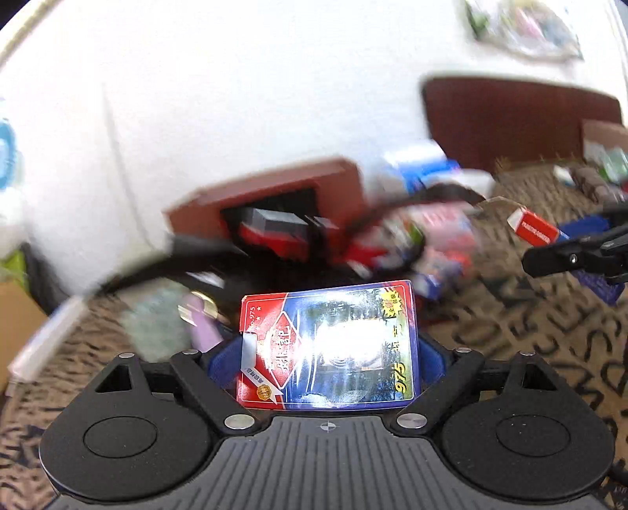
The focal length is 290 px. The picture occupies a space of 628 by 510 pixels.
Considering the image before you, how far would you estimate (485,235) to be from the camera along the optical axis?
340 millimetres

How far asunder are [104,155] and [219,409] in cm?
64.2

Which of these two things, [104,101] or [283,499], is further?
[104,101]

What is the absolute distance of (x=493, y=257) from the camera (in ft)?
0.96

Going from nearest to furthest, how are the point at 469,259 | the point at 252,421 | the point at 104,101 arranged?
the point at 252,421 → the point at 469,259 → the point at 104,101

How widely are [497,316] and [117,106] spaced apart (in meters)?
0.71

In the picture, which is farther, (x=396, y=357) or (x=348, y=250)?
(x=348, y=250)

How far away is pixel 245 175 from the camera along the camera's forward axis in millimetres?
531

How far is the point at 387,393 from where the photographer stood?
109mm

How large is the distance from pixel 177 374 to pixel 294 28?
595mm

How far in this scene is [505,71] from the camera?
0.49 metres

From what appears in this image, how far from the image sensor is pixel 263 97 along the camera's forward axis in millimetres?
473

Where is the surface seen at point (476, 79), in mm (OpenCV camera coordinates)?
(326, -406, 478)

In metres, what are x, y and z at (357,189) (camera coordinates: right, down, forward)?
(0.042, -0.102, 0.379)

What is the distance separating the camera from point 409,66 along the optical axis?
47.6 cm

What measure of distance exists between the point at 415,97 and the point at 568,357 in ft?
1.78

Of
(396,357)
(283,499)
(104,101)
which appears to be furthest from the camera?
(104,101)

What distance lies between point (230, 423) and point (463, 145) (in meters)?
0.65

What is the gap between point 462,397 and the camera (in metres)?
0.07

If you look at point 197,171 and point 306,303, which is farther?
point 197,171

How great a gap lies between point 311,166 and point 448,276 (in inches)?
14.95

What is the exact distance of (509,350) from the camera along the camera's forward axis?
17.7 centimetres

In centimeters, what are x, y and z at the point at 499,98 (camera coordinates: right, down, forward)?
(39.2, -38.0, 49.7)
